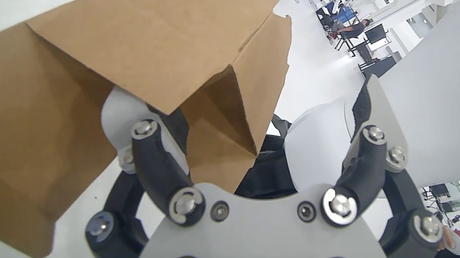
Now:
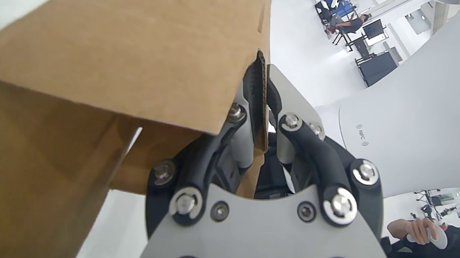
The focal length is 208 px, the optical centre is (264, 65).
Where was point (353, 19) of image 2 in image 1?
[355, 24]
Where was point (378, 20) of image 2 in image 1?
[380, 25]
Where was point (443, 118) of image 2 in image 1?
[450, 106]
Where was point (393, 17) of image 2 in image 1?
[395, 21]
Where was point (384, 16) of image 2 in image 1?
[385, 21]
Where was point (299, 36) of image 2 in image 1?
[301, 42]
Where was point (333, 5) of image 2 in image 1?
[334, 11]
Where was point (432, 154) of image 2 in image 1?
[441, 144]
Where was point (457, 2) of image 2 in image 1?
out of view
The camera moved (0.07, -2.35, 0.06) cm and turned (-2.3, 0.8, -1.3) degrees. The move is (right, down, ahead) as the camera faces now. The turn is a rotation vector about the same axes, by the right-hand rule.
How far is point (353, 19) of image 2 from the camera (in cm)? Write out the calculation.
In image 1: (355, 24)
Lens distortion: small
With the camera's turn undone = (355, 24) rotated by (2.3, -0.8, 1.3) degrees = (353, 18)
Disparity in y = 18 - 19 = -1 px, too small to triangulate
Depth by eye ≈ 522.2 cm
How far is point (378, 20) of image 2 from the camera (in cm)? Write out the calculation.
In image 1: (380, 25)
Lens distortion: small
With the camera's turn undone = (380, 25) rotated by (2.3, -0.8, 1.3) degrees = (378, 19)
Disparity in y = 19 - 20 = -1 px, too small to triangulate
Depth by eye ≈ 542.7 cm
